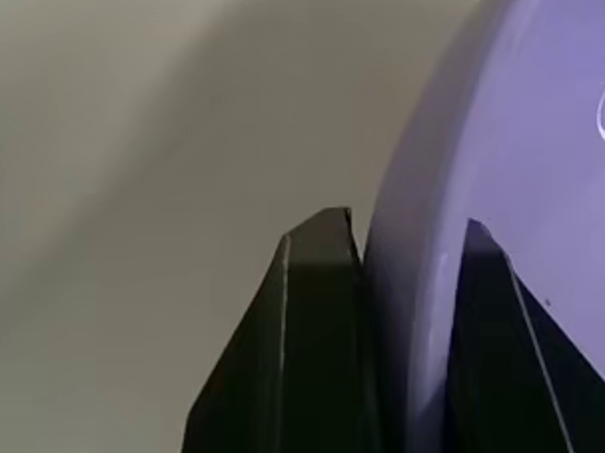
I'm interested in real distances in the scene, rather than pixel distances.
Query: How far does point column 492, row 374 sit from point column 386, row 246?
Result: 1.7 centimeters
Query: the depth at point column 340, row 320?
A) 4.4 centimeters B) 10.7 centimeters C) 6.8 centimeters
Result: C
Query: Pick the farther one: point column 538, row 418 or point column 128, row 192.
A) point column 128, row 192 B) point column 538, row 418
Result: A
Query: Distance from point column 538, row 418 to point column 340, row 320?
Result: 1.8 centimeters
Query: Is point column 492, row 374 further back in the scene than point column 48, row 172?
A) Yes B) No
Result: B
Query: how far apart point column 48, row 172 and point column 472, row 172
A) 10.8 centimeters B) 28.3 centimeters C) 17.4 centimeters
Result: A
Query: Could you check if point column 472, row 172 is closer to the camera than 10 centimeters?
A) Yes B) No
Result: A
